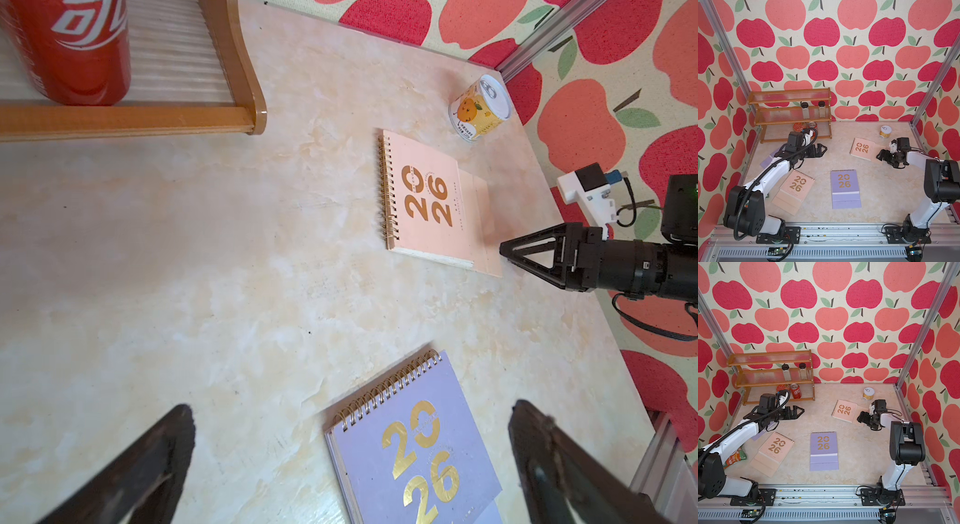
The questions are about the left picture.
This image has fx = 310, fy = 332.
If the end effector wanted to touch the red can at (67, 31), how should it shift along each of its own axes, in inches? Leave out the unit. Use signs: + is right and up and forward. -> [-6.1, 4.2, 5.4]
